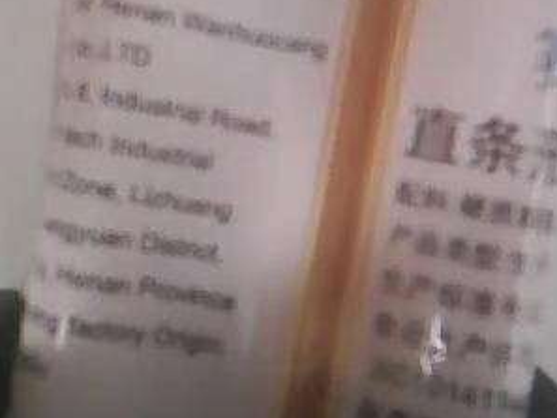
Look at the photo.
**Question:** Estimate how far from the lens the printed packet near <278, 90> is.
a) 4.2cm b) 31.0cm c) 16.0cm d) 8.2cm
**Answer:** d

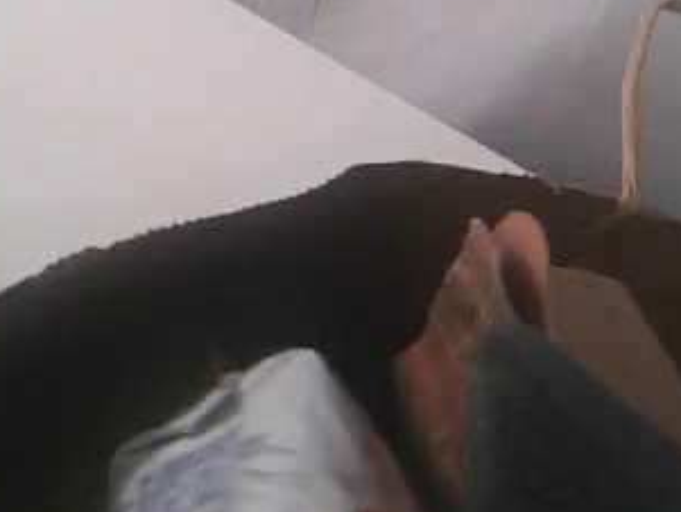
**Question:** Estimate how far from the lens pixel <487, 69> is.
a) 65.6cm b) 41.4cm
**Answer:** a

